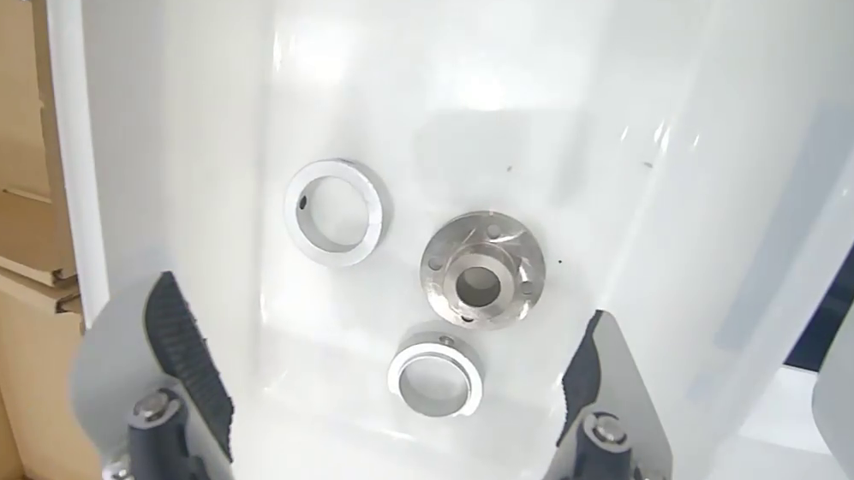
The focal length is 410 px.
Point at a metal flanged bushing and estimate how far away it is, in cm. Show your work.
Position in the image: (482, 269)
Edge pixels: (426, 292), (539, 248)
Size in pixels = √((539 − 426)² + (292 − 248)²) = 121 px
Actual size ≈ 5.3 cm
Distance from the camera = focal length × actual size / size in pixels = 410 × 5.3 / 121 = 18.0 cm
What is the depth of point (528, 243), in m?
0.18
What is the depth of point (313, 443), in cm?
26.5
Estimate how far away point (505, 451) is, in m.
0.23
